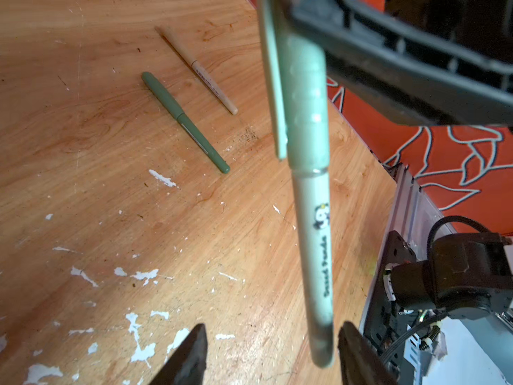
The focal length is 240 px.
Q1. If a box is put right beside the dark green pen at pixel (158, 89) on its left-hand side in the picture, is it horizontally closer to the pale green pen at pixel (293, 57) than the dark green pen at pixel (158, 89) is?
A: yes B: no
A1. B

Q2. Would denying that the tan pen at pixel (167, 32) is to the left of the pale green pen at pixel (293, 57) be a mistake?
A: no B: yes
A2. B

